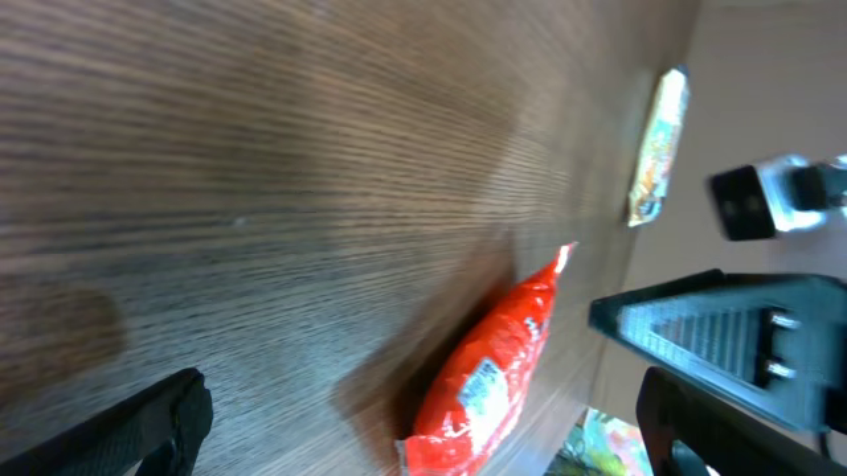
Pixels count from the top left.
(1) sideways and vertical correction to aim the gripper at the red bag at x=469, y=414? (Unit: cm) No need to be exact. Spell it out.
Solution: right: two centimetres / down: nine centimetres
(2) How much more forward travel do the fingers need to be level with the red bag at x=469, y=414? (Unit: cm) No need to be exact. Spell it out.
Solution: seven centimetres
